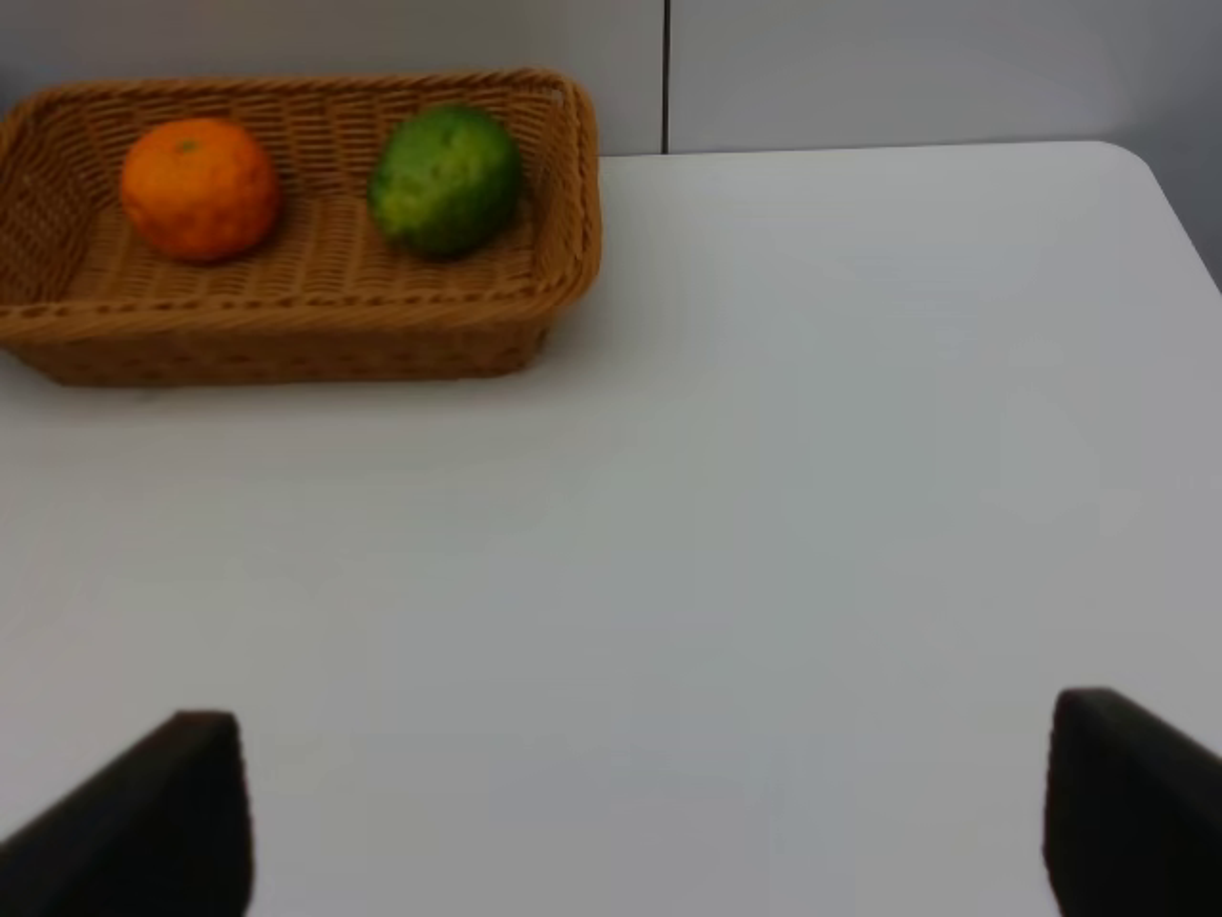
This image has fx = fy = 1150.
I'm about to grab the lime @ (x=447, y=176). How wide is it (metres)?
0.070 metres
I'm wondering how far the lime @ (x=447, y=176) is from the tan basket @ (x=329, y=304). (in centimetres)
10.7 centimetres
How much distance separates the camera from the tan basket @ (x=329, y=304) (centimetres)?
49.1 centimetres
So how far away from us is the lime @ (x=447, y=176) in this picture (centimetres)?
55.9 centimetres
